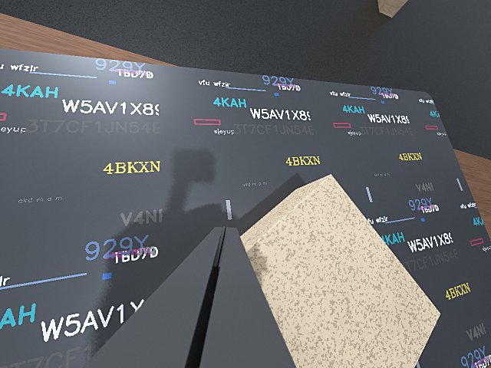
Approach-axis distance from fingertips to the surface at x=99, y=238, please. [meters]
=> 0.037 m
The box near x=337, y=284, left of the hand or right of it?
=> right
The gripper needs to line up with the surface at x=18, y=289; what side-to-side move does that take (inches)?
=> 6.0 in to the left
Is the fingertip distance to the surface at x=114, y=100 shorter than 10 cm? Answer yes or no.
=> no
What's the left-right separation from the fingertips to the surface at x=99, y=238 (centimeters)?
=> 11.1 cm to the left
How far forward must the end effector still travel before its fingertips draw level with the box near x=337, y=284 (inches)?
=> 0.5 in
